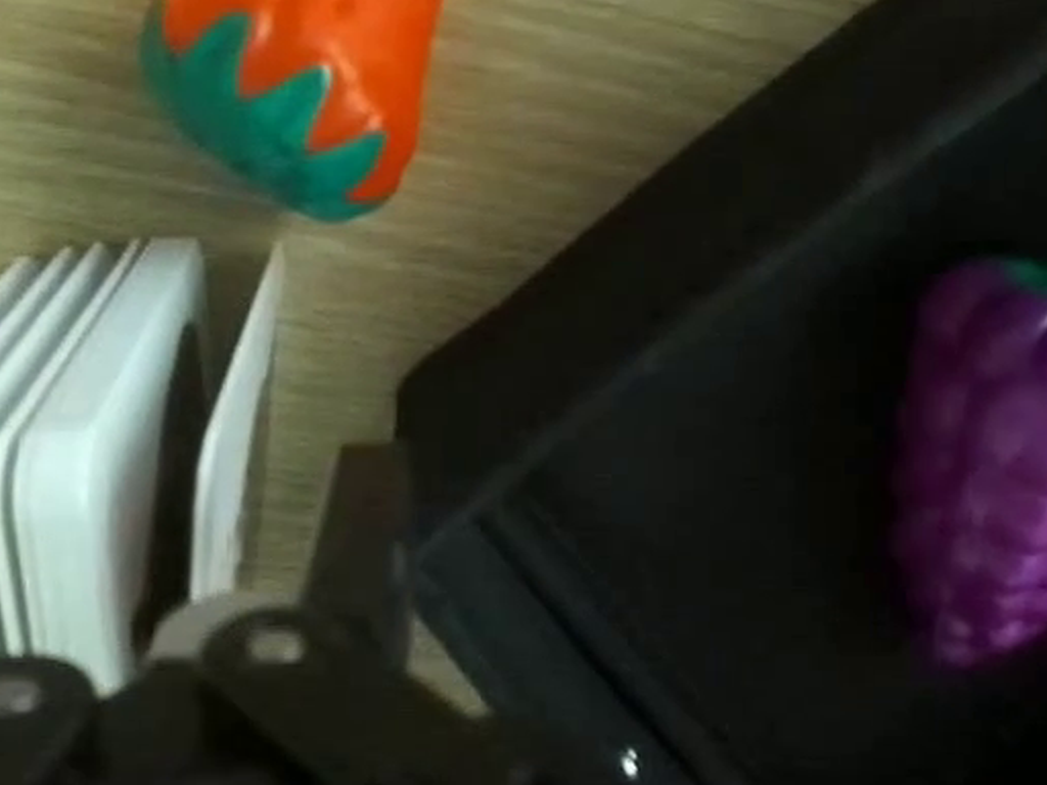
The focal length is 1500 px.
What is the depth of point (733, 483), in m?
0.277
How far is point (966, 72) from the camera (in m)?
0.199
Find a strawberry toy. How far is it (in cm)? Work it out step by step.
Pixel: (287, 37)
Opposite edges: (149, 17), (424, 69)
Apparent size = sqrt((424 - 149)^2 + (69 - 17)^2) = 280 px
Real size ≈ 3.9 cm
Depth = focal length * real size / apparent size = 1500 * 3.9 / 280 = 20.9 cm
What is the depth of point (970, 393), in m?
0.237
